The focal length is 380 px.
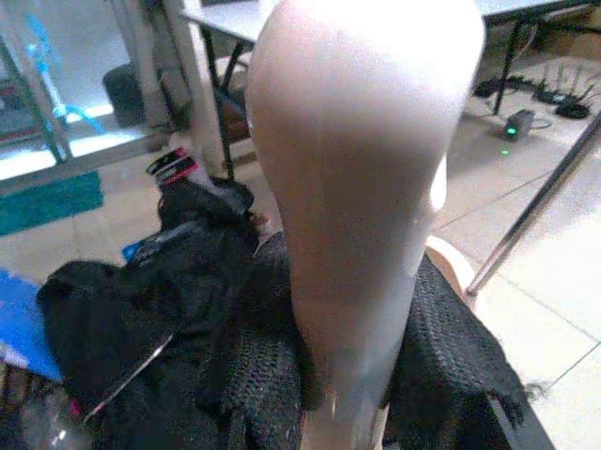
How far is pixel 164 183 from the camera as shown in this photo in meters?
1.014

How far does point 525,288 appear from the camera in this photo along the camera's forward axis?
1027 mm

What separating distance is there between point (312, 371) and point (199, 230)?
0.905m

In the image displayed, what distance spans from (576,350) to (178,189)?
1.027 metres

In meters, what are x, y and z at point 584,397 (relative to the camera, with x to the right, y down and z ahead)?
(0.582, 0.351, 0.792)

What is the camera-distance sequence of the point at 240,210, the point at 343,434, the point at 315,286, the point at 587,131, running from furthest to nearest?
the point at 240,210, the point at 587,131, the point at 343,434, the point at 315,286

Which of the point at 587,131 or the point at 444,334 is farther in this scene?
the point at 587,131

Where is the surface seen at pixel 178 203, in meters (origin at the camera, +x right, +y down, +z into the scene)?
(-0.318, -0.060, 0.978)

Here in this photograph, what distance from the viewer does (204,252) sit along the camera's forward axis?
875 millimetres

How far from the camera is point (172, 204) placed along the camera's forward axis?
0.985 meters

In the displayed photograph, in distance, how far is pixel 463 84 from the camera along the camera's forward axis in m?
0.060

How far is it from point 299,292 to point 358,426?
3.5cm

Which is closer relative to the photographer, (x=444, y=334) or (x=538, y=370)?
(x=444, y=334)

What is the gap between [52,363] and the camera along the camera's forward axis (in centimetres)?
61.0

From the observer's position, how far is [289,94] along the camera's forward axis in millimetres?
58

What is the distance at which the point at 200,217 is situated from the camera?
37.93 inches

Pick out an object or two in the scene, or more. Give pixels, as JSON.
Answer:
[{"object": "broom handle", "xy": [362, 187]}]

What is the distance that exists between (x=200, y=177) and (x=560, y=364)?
0.969 metres
